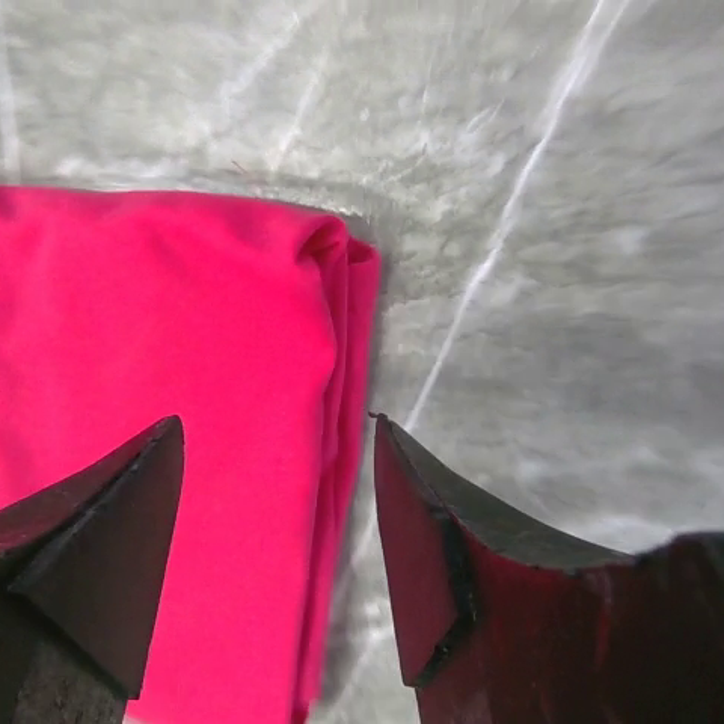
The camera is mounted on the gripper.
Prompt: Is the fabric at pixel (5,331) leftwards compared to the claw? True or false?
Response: True.

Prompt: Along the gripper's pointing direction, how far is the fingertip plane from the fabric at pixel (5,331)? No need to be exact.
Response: 6 centimetres.

